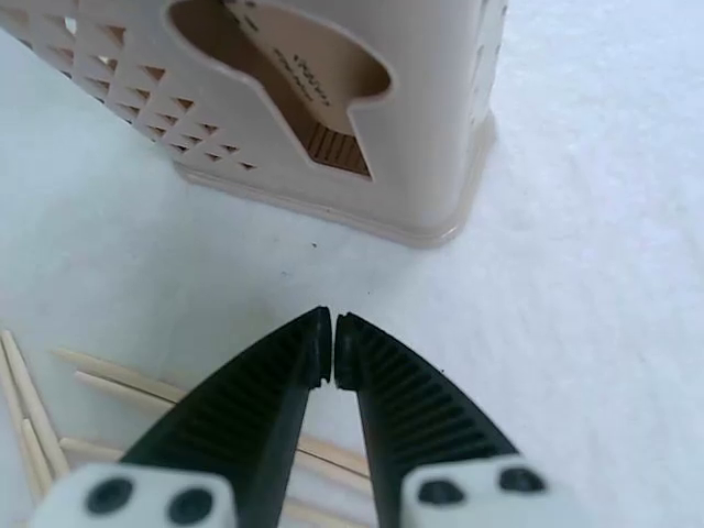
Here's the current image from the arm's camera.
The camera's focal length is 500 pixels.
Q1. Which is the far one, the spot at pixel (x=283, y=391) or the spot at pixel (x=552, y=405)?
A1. spot at pixel (x=552, y=405)

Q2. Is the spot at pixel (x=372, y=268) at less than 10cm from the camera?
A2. no

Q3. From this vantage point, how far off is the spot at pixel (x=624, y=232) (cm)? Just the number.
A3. 19.3

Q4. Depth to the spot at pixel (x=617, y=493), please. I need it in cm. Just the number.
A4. 17.2

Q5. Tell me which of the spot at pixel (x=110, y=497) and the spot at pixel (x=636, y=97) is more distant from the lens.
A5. spot at pixel (x=636, y=97)

